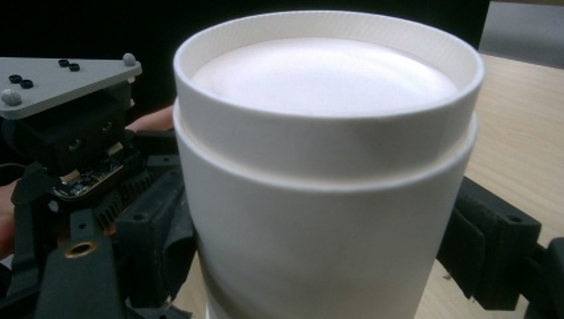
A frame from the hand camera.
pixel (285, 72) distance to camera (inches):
2.8
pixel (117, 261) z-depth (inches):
2.5
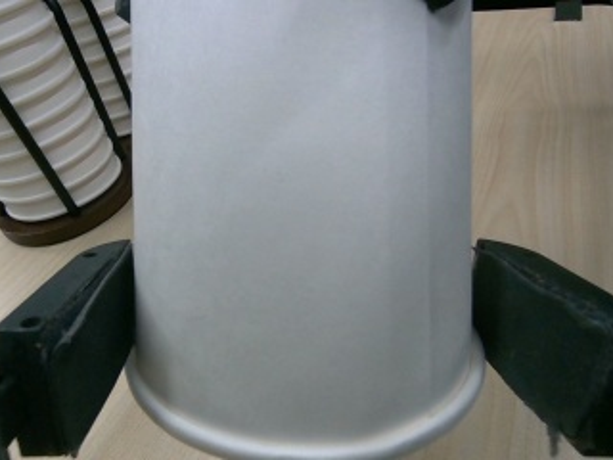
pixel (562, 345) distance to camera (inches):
2.8
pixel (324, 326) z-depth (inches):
2.6
